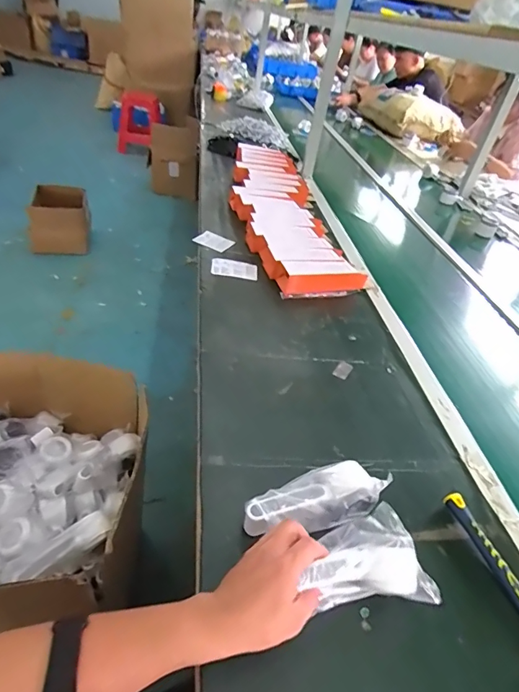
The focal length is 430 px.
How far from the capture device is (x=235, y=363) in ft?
2.48

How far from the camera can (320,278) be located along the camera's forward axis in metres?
0.98

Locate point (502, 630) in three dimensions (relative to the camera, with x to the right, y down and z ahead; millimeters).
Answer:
(264, 308, 476)

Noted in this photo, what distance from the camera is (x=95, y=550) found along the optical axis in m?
0.72

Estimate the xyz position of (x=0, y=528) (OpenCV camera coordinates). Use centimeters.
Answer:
(-39.1, 27.4, 65.8)

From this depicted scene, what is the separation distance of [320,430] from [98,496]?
0.46m

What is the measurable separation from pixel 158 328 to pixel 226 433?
1454 millimetres

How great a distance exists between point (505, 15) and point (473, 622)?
39.05 inches

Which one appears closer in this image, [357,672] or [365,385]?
[357,672]

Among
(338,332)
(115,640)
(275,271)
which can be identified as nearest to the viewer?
(115,640)

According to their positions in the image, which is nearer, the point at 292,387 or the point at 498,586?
the point at 498,586

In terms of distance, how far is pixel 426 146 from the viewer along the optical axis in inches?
94.38

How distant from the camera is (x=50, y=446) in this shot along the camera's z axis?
0.85 metres

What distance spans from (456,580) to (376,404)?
0.952 ft

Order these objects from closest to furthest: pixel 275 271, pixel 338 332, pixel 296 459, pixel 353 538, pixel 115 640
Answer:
pixel 115 640 → pixel 353 538 → pixel 296 459 → pixel 338 332 → pixel 275 271

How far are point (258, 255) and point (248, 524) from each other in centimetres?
72.1

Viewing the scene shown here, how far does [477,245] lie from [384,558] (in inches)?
53.50

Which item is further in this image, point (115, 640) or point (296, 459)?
point (296, 459)

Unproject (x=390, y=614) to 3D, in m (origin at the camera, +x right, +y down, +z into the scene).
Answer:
(0.145, 0.295, 0.483)

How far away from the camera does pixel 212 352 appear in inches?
30.23

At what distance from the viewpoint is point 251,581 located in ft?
1.32

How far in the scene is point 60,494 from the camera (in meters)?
0.78

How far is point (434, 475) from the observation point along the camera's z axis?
0.64 meters
